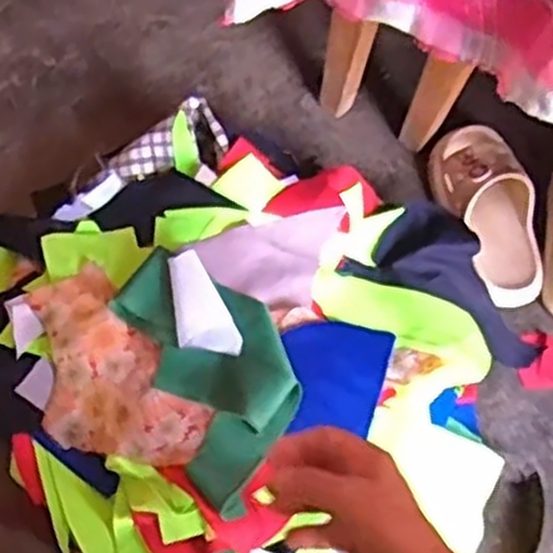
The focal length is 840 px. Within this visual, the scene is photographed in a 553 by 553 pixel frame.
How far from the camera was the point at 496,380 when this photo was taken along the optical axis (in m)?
0.892

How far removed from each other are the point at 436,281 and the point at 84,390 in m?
0.370

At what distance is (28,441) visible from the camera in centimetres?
76.0

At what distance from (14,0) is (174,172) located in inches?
16.29

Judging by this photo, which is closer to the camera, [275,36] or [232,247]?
[232,247]

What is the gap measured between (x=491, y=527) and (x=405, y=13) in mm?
482

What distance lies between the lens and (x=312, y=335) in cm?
80.1

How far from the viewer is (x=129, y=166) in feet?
2.881

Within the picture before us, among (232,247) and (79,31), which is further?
(79,31)

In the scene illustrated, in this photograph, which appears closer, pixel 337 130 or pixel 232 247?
pixel 232 247

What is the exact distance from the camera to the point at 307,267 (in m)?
0.843

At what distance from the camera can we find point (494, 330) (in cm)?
90.2

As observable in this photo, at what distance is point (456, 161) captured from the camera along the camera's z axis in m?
0.957

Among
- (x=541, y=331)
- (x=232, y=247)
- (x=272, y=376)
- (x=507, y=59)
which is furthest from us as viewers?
(x=541, y=331)

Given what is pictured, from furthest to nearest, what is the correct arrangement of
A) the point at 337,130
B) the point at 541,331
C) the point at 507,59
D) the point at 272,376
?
the point at 337,130 → the point at 541,331 → the point at 272,376 → the point at 507,59

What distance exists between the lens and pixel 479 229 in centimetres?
94.2

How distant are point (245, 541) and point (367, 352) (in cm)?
21.1

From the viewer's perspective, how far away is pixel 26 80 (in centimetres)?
102.7

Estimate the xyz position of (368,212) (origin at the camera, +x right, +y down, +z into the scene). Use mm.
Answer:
(97, -67, 897)

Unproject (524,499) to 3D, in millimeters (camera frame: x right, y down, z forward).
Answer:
(237, 214, 826)

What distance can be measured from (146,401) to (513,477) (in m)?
0.361

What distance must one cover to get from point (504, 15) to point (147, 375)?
0.422m

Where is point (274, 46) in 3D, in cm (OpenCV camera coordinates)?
(-0.4, -29.2, 107.4)
